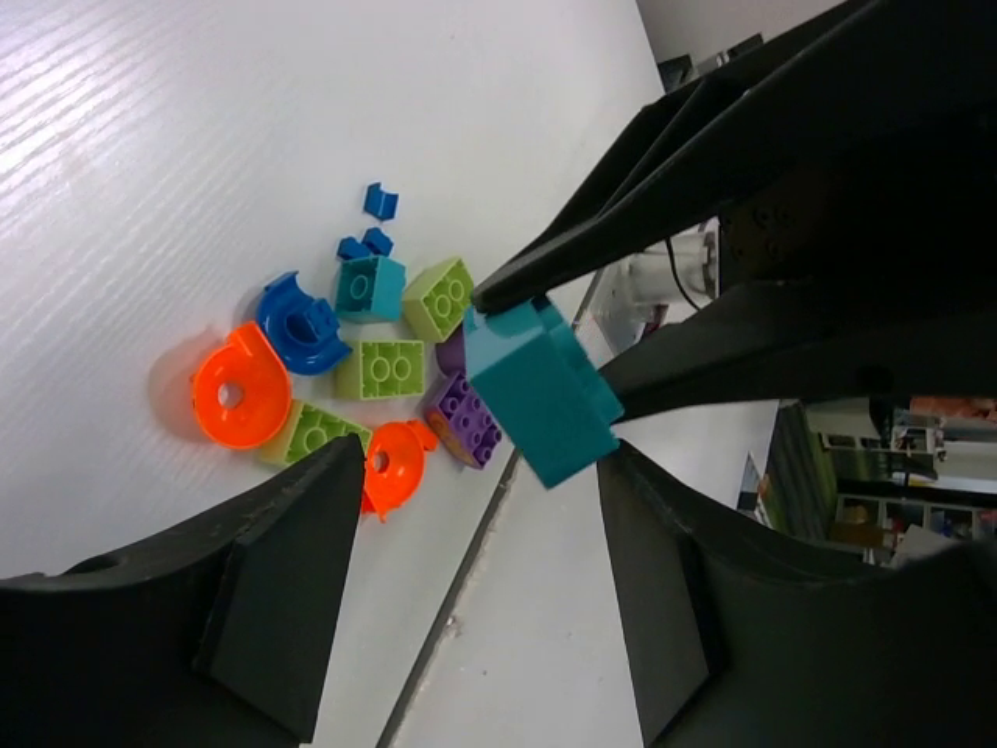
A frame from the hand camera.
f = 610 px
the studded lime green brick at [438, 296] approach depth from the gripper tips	19.0 cm
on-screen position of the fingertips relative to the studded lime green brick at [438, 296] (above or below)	below
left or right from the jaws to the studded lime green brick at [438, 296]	left
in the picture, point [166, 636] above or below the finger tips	below
